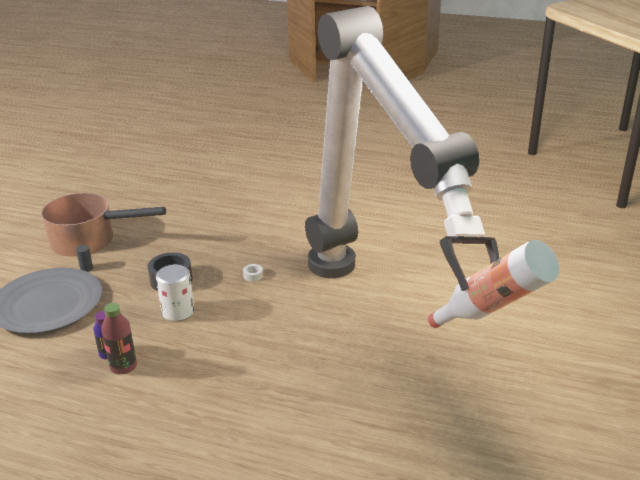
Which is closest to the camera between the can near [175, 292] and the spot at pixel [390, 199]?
the can near [175, 292]
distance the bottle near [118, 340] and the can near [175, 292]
0.19 m
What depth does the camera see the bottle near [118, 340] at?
1.58 m
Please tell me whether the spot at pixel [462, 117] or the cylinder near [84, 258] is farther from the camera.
the spot at pixel [462, 117]
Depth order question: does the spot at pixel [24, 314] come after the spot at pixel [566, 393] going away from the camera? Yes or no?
yes
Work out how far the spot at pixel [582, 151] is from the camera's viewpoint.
2.47 m
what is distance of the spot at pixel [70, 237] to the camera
1.97 m
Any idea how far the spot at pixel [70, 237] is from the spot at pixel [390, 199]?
0.88 m
